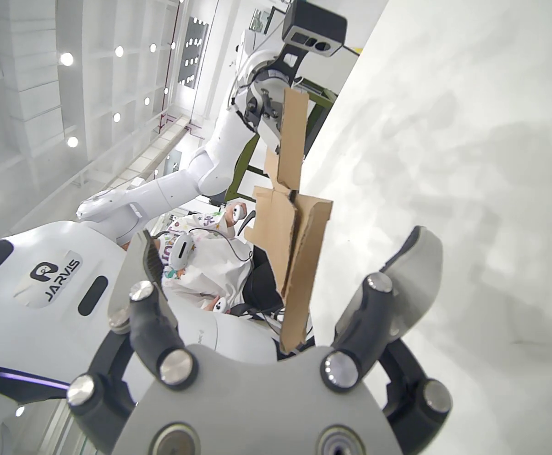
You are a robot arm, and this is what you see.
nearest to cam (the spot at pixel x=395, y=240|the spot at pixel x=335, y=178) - The spot at pixel x=395, y=240.
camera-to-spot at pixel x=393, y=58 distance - 38.1 centimetres.
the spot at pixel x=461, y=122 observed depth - 24.1 centimetres.
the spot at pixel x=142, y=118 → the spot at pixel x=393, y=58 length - 666.5 centimetres.
